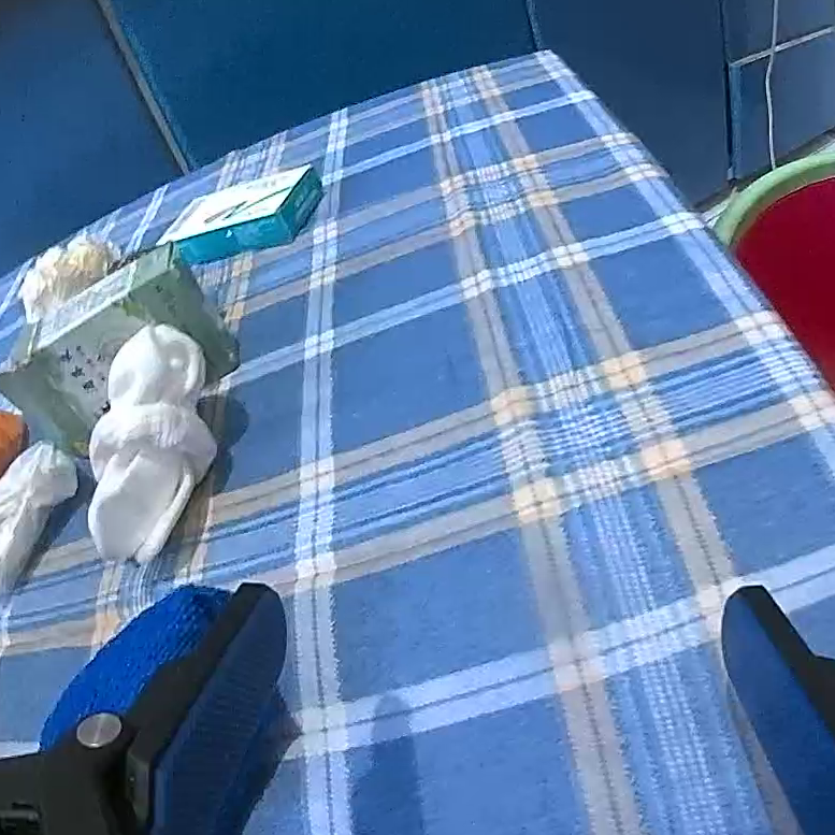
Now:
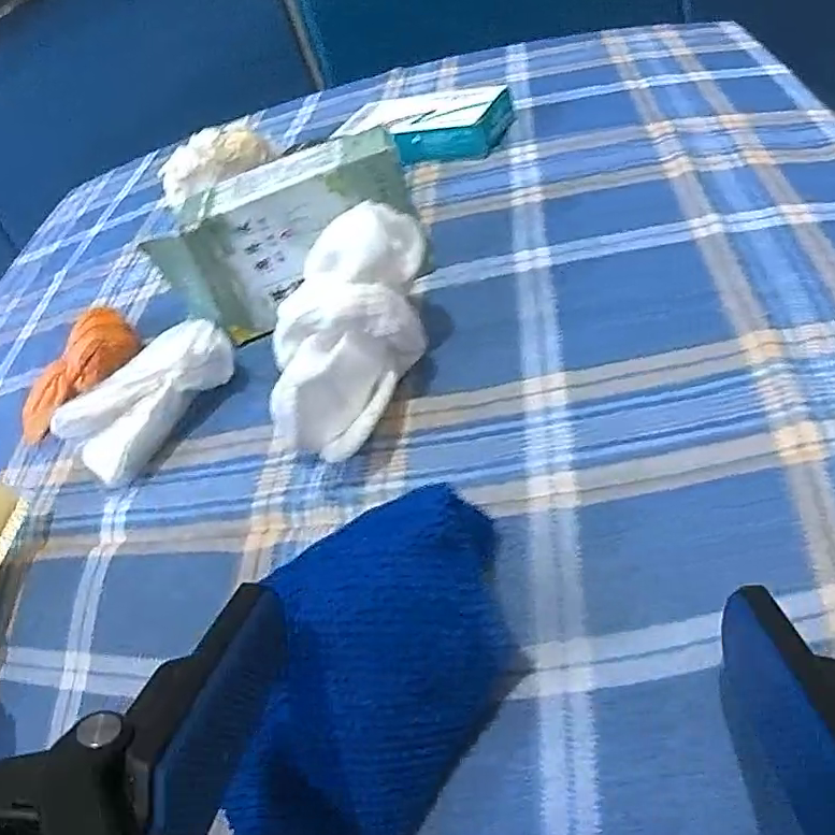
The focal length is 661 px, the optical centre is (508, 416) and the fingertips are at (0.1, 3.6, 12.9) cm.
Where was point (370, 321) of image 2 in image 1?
[155, 437]
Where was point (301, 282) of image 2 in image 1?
[108, 404]
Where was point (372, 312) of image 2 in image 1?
[155, 429]
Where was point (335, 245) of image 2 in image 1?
[129, 368]
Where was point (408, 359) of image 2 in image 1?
[203, 461]
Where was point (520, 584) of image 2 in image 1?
[287, 658]
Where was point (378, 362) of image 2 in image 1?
[174, 469]
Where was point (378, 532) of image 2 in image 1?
[146, 629]
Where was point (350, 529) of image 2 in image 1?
[130, 627]
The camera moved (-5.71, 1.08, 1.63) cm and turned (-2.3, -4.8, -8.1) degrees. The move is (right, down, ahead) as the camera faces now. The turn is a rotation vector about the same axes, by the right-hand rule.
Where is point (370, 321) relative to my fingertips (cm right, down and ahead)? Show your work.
In image 1: (155, 437)
Lens distortion: too large to triangulate
Estimated depth ≈ 18.3 cm
Right of the camera = (x − centre x) × depth ÷ focal length = (370 − 508) × 18.3 ÷ 661 = -3.8 cm
Down from the camera = (y − centre y) × depth ÷ focal length = (321 − 416) × 18.3 ÷ 661 = -2.6 cm
From the fingertips = (right, down, depth) − fingertips = (-3.8, -2.6, 18.3) − (0.1, 3.6, 12.9) = (-3.9, -6.2, 5.4) cm
Between the fingers? no
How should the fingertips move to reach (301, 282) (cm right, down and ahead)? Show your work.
In image 1: (108, 404)
Lens distortion: too large to triangulate
Estimated depth ≈ 23.5 cm
Right of the camera ≈ -7.7 cm
Down from the camera ≈ -5.0 cm
From the fingertips = (right, down, depth) − fingertips = (-7.7, -5.0, 23.5) − (0.1, 3.6, 12.9) = (-7.8, -8.6, 10.6) cm
Between the fingers? no
